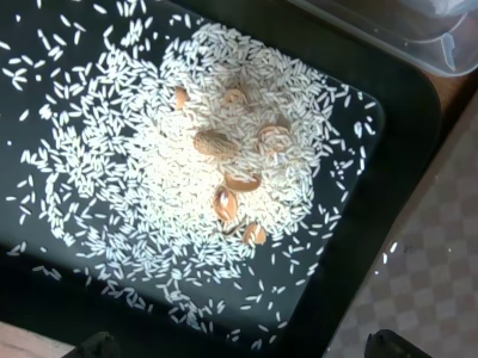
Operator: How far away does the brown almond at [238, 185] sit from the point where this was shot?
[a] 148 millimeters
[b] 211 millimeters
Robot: b
